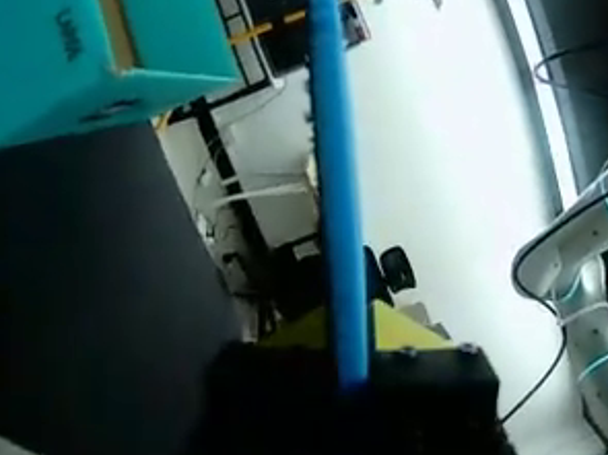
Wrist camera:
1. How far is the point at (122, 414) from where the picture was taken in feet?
1.2
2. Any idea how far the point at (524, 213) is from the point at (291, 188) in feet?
6.4
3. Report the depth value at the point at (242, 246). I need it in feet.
10.8
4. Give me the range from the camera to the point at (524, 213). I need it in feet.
10.6
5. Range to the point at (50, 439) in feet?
0.9
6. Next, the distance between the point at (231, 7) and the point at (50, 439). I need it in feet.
10.7
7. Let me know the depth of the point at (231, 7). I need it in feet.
9.7
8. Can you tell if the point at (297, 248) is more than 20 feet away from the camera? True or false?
false
